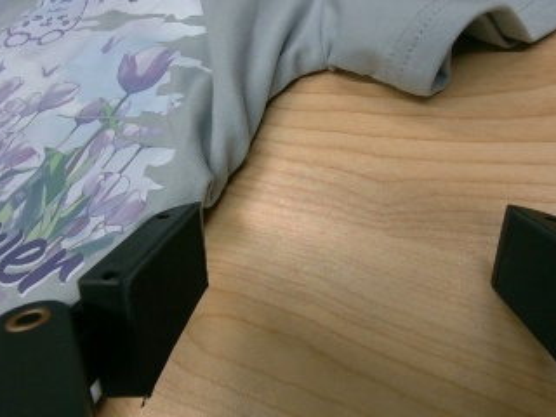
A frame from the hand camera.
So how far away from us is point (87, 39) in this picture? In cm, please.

23.2 cm

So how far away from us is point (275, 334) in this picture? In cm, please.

10.8 cm

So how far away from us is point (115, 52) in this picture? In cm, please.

21.3 cm

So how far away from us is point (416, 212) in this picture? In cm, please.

11.3 cm

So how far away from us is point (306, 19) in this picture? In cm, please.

16.8 cm

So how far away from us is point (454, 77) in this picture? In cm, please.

13.6 cm

